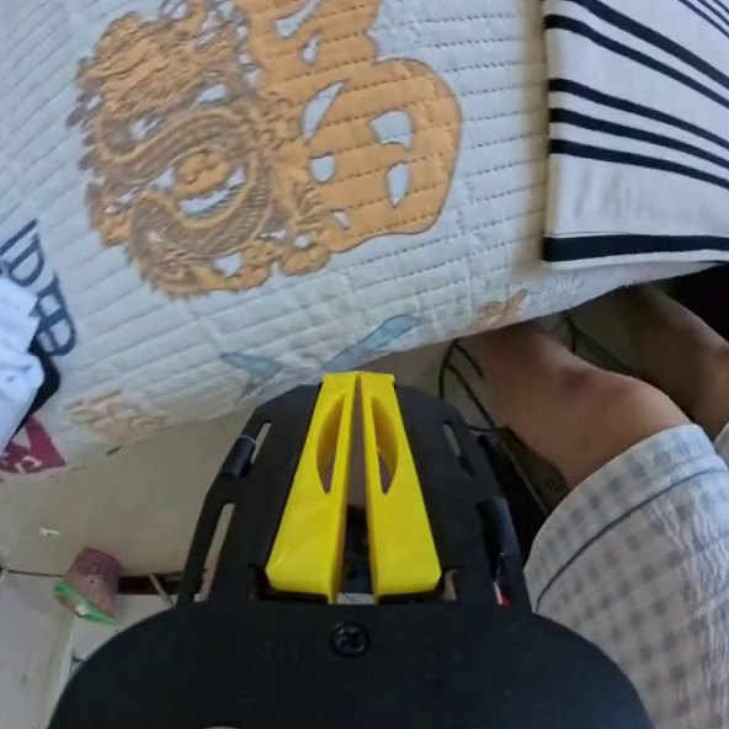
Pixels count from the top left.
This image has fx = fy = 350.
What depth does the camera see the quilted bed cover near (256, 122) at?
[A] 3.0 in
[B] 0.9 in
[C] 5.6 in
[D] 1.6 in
[C]
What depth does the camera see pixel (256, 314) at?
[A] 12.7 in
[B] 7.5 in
[B]
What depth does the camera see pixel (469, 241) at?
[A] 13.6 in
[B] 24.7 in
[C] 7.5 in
[C]
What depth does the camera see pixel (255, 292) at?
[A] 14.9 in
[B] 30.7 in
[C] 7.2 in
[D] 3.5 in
[C]
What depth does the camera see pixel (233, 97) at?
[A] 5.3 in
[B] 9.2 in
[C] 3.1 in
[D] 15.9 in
[A]
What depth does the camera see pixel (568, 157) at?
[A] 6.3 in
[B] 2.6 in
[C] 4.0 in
[A]
